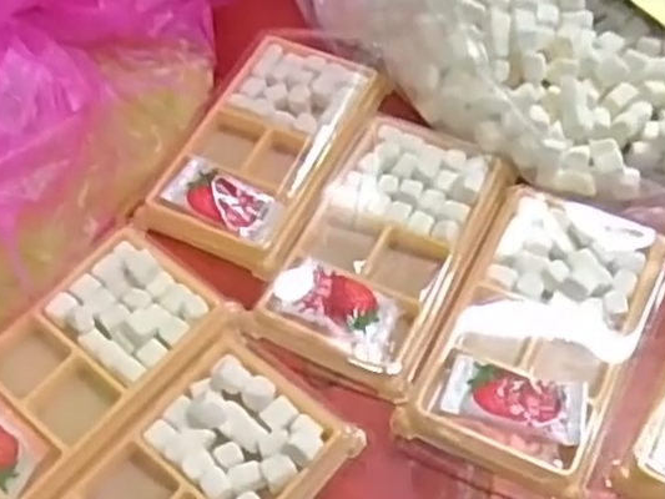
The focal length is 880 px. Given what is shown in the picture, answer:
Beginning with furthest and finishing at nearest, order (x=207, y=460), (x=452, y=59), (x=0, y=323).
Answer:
(x=452, y=59), (x=0, y=323), (x=207, y=460)

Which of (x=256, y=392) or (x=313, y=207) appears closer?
(x=256, y=392)

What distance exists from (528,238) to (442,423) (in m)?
0.100

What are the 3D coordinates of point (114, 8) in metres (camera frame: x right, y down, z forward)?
(-0.113, -0.125, 0.454)

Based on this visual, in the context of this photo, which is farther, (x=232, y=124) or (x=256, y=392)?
(x=232, y=124)

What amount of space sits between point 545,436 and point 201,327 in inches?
6.05

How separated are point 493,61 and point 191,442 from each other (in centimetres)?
23.3

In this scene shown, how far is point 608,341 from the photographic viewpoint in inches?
15.01

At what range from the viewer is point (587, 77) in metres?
0.446

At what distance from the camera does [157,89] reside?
18.02 inches

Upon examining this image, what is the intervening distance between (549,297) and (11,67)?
0.886 ft

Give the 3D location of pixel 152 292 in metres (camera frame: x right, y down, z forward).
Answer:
(-0.083, 0.020, 0.404)

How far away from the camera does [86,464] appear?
362mm

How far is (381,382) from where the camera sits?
0.384m

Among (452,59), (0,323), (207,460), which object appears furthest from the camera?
(452,59)

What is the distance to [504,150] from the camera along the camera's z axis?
433 mm

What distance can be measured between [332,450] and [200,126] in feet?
0.614

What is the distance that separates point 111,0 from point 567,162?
24.3 cm

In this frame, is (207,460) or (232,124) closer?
(207,460)

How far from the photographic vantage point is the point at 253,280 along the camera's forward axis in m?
0.422

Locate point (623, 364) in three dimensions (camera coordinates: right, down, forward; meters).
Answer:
(0.122, 0.049, 0.376)

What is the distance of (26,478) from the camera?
360 mm

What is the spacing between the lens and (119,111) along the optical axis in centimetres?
44.6
